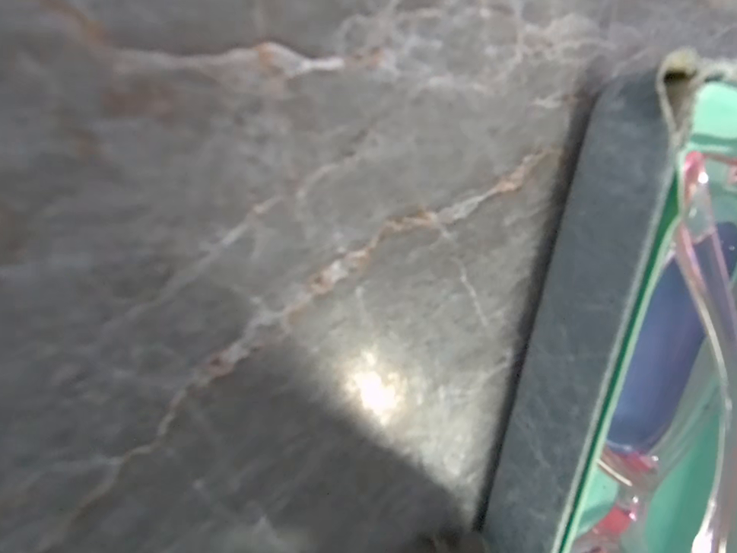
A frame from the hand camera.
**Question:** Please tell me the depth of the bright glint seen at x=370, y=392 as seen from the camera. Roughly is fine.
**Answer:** 8 cm

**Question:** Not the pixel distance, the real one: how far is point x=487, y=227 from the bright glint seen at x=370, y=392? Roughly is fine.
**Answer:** 3 cm

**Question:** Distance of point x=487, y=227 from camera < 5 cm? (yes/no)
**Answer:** No

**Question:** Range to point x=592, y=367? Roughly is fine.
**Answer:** 8 cm

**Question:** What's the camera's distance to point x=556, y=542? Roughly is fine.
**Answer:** 8 cm

